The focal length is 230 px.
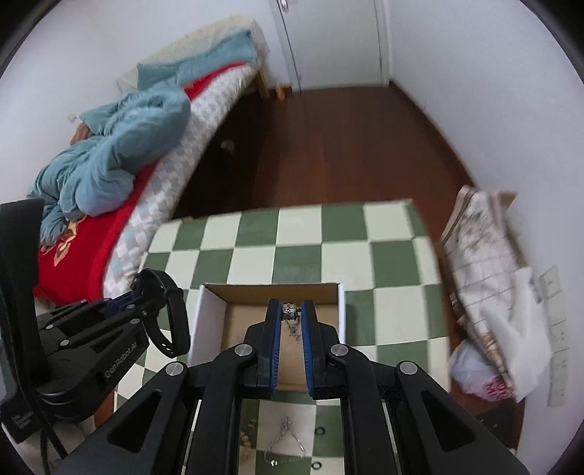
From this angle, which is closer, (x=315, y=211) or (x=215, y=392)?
(x=215, y=392)

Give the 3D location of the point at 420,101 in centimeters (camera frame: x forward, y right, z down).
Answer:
(115.0, 92.4, -104.4)

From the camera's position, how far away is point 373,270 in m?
0.316

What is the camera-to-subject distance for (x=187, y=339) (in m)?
0.162

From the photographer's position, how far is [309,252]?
1.161 feet

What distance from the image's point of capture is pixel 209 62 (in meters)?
1.269

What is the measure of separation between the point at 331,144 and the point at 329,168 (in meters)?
0.229

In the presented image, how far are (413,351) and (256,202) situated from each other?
96.2 cm

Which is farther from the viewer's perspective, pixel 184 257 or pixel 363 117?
pixel 363 117

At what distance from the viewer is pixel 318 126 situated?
1.333 meters

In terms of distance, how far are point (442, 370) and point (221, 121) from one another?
43.72 inches

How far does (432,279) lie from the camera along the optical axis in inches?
11.25

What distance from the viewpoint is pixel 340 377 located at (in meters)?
0.066

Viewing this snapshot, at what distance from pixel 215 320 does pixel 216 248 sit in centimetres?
14.4

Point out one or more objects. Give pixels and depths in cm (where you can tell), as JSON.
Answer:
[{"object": "silver chain", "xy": [291, 311]}, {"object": "watch", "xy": [172, 318], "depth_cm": 15.3}]

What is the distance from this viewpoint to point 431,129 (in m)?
1.099

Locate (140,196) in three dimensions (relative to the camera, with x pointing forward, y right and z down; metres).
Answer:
(0.528, -0.430, -0.147)

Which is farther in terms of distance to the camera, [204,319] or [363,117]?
[363,117]
